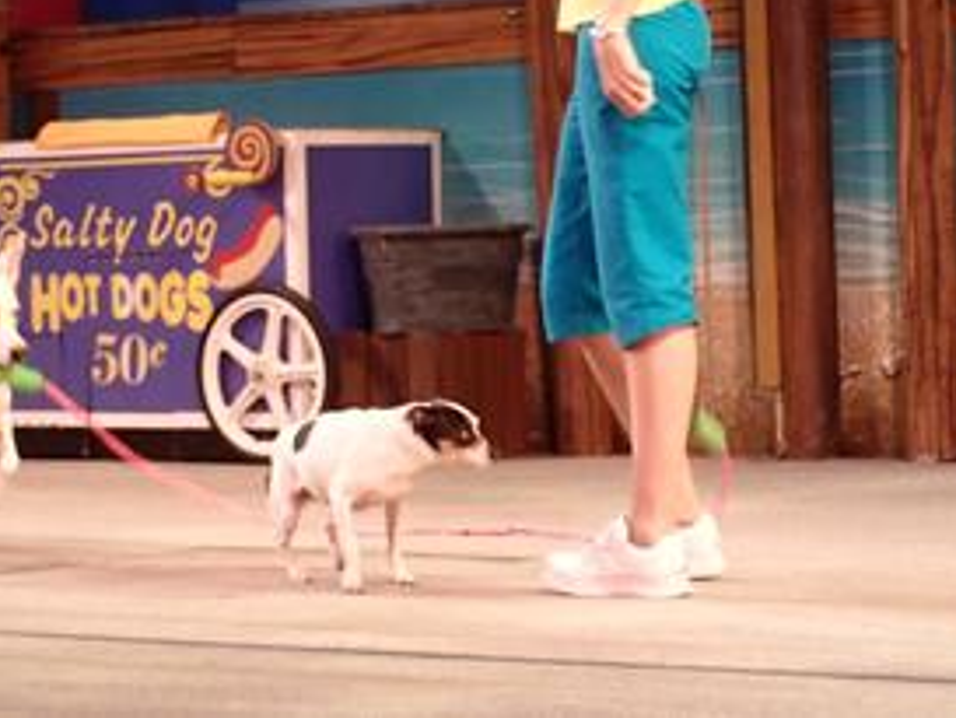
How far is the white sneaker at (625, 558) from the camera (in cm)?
600.8
